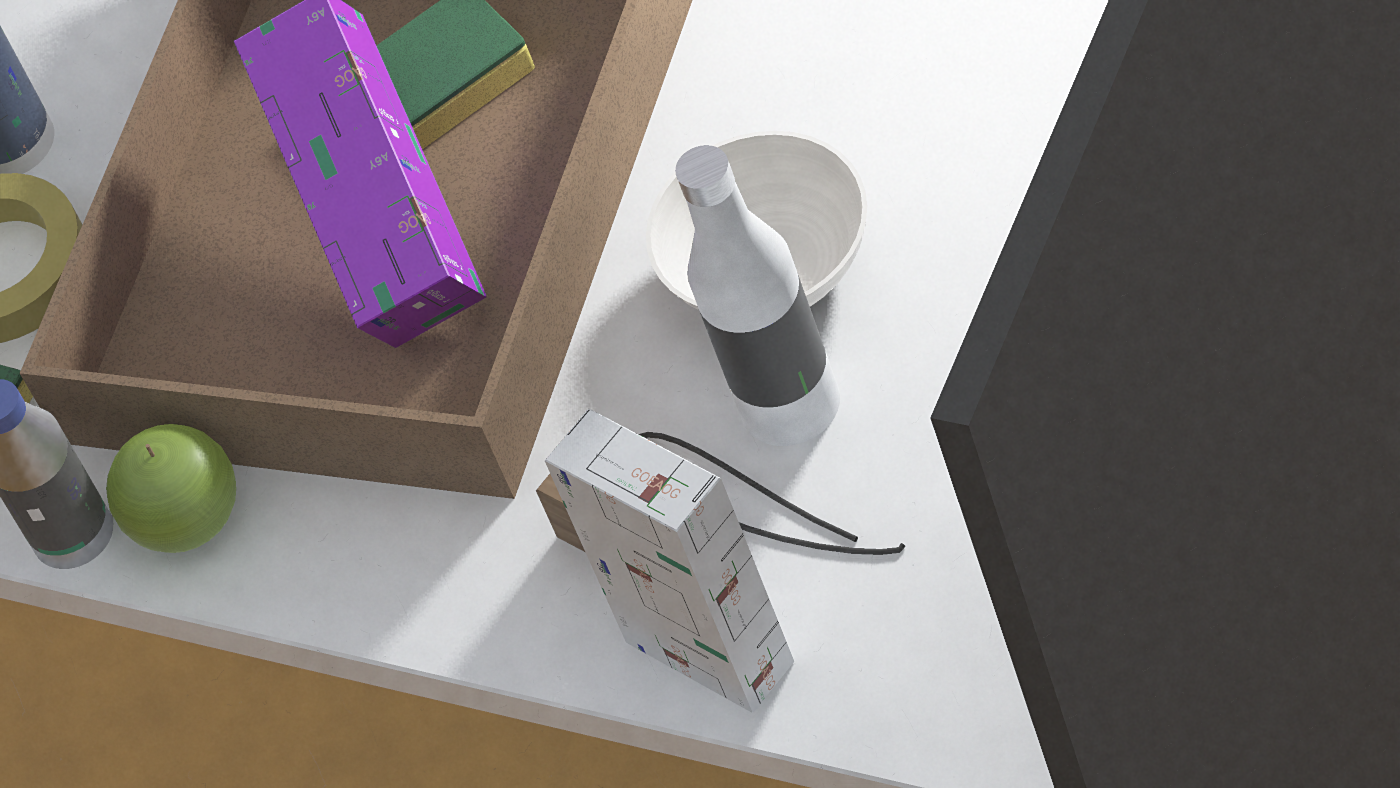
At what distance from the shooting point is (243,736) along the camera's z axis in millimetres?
3738

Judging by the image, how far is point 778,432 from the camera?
115.09 inches

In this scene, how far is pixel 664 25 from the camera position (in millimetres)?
3106

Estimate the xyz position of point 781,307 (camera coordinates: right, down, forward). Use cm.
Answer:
(4.6, -4.9, 283.8)

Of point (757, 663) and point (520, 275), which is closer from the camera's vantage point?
point (757, 663)

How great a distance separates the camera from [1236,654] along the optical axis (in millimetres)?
2886

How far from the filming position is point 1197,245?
8.786 ft

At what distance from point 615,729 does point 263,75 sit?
18.66 inches

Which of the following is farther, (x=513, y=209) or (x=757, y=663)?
(x=513, y=209)

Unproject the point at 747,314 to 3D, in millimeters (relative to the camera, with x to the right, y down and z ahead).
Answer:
(27, -45, 2829)

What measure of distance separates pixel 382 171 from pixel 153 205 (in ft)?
0.656

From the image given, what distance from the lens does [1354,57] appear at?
288.1 cm

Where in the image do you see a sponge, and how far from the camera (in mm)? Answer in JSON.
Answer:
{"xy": [452, 64], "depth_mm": 3118}

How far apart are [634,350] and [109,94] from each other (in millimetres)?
434

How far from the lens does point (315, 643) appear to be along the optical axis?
115.35 inches

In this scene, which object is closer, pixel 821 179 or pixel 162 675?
pixel 821 179

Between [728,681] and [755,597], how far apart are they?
6.3 centimetres

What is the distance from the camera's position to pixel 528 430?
2966 millimetres
